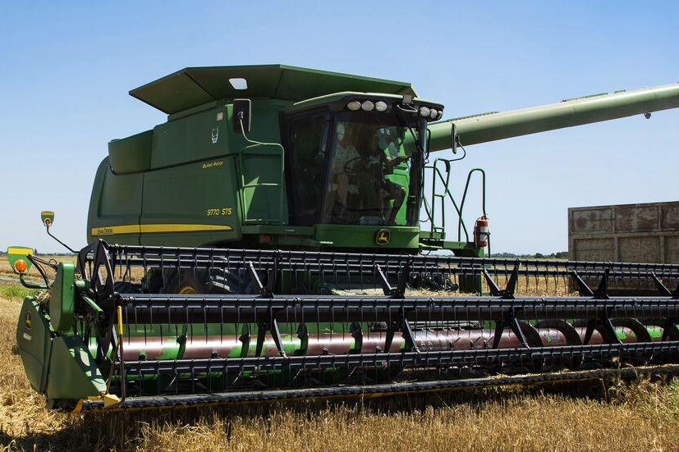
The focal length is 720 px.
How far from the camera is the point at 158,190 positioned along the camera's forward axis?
6981 mm

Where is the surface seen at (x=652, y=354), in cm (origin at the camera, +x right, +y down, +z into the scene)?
(223, 93, 531)

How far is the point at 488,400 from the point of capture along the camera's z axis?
4756 mm

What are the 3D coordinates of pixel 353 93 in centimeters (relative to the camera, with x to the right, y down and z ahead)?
(10, -102, 561)

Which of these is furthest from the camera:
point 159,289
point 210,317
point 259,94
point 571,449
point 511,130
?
point 511,130

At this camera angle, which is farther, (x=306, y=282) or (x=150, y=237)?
(x=150, y=237)

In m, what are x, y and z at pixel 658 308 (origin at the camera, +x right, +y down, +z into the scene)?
(2.34, 0.61, 5.48)

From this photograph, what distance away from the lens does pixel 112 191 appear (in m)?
7.86

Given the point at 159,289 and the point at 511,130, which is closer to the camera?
the point at 159,289

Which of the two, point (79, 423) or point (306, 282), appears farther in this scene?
point (306, 282)

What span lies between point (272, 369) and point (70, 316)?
3.68 ft

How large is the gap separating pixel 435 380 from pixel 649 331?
2.40 meters

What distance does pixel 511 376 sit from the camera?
15.3 feet

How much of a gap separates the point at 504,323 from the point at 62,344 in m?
2.84

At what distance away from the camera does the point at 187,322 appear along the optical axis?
3791 millimetres

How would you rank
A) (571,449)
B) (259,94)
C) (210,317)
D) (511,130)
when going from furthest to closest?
(511,130)
(259,94)
(210,317)
(571,449)

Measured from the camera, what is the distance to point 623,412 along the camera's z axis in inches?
173

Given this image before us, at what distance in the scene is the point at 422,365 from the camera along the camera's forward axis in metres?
4.33

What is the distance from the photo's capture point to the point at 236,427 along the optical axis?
12.4ft

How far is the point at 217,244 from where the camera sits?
20.0ft

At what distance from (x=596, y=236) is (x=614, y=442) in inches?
250

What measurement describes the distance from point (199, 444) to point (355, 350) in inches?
54.7

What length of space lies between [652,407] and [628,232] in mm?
4828
